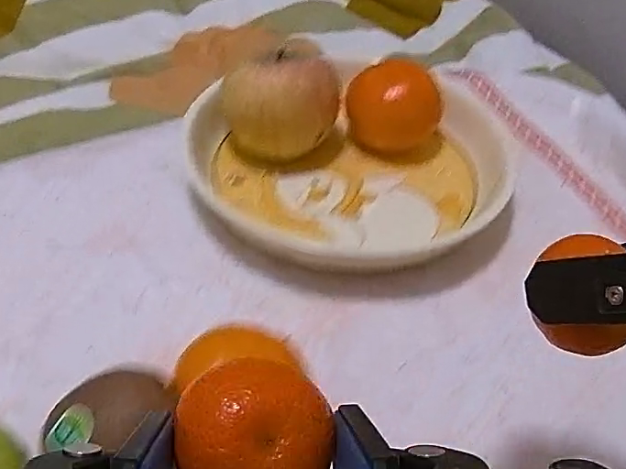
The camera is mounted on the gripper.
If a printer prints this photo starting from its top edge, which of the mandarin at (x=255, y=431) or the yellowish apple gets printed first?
the yellowish apple
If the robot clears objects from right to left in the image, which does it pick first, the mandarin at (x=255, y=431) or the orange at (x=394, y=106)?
the orange
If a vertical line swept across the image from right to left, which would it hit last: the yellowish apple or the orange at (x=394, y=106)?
the yellowish apple
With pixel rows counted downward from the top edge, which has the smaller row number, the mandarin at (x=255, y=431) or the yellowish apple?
the yellowish apple
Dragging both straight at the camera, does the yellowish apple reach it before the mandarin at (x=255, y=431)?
no
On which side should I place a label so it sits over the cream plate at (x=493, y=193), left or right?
right
